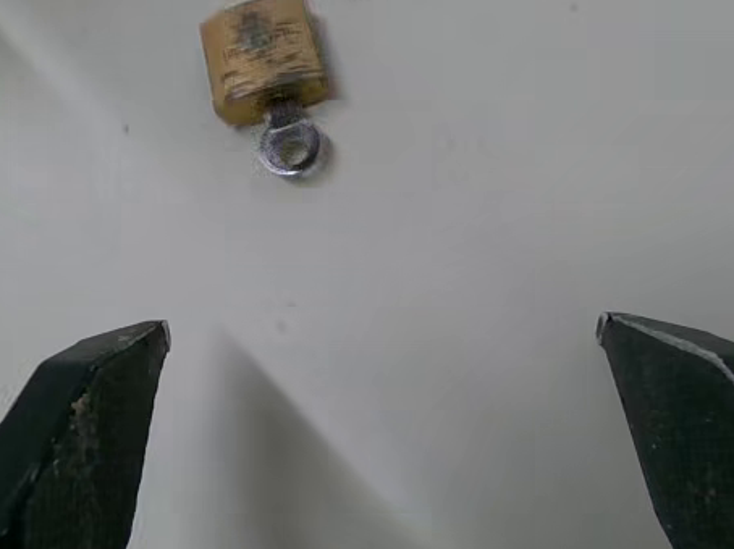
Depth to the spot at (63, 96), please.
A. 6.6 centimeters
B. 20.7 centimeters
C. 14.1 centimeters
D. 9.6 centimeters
C
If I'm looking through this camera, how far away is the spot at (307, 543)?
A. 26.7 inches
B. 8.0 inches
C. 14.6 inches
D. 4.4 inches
D
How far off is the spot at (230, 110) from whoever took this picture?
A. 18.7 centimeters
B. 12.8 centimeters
B
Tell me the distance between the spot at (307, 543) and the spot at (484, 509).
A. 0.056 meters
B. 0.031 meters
B
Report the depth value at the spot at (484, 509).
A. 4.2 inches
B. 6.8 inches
A
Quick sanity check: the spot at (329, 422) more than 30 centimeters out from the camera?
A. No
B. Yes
A
